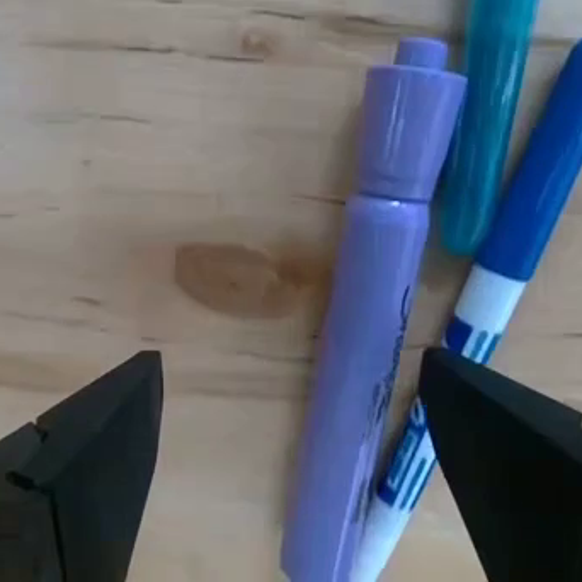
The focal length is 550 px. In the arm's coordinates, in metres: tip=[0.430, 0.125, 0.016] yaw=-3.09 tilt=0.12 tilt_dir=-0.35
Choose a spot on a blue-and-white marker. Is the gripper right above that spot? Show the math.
Blue-and-white marker: at (528, 208)
Going straight down, the gripper lands at: (302, 324)
Error right in the image ≈ 0.045 m
Error up in the image ≈ 0.030 m
Image right, in the arm's axes = (cos(yaw), sin(yaw)) = (cos(-3.09), sin(-3.09)) = (-0.999, -0.052)
Image up, in the arm's axes = (-sin(yaw), cos(yaw)) = (0.052, -0.999)
Move = error right × image right + error up × image up = 0.045 × (-0.999, -0.052) + 0.030 × (0.052, -0.999) = (-0.043, -0.032) m
Goal = tip + move = (0.430, 0.125) + (-0.043, -0.032) = (0.387, 0.093) m
Length of the move = √((-0.043)² + (-0.032)²) = 0.054 m
Lined up (within 0.02 m)? 0.054 ≥ 0.02, so no
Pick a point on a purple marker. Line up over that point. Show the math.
Purple marker: at (363, 293)
Going straight down, the gripper lands at: (302, 324)
Error right in the image ≈ 0.013 m
Error up in the image ≈ 0.012 m
Image right, in the arm's axes = (cos(yaw), sin(yaw)) = (cos(-3.09), sin(-3.09)) = (-0.999, -0.052)
Image up, in the arm's axes = (-sin(yaw), cos(yaw)) = (0.052, -0.999)
Move = error right × image right + error up × image up = 0.013 × (-0.999, -0.052) + 0.012 × (0.052, -0.999) = (-0.012, -0.013) m
Goal = tip + move = (0.430, 0.125) + (-0.012, -0.013) = (0.418, 0.112) m
Length of the move = √((-0.012)² + (-0.013)²) = 0.018 m
Lined up before moving (within 0.02 m)? 0.018 < 0.02, so yes
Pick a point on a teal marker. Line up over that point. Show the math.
Teal marker: at (489, 87)
Going straight down, the gripper lands at: (302, 324)
Error right in the image ≈ 0.035 m
Error up in the image ≈ 0.052 m
Image right, in the arm's axes = (cos(yaw), sin(yaw)) = (cos(-3.09), sin(-3.09)) = (-0.999, -0.052)
Image up, in the arm's axes = (-sin(yaw), cos(yaw)) = (0.052, -0.999)
Move = error right × image right + error up × image up = 0.035 × (-0.999, -0.052) + 0.052 × (0.052, -0.999) = (-0.032, -0.054) m
Goal = tip + move = (0.430, 0.125) + (-0.032, -0.054) = (0.398, 0.071) m
Length of the move = √((-0.032)² + (-0.054)²) = 0.063 m
Lined up before moving (within 0.02 m)? 0.063 ≥ 0.02, so no
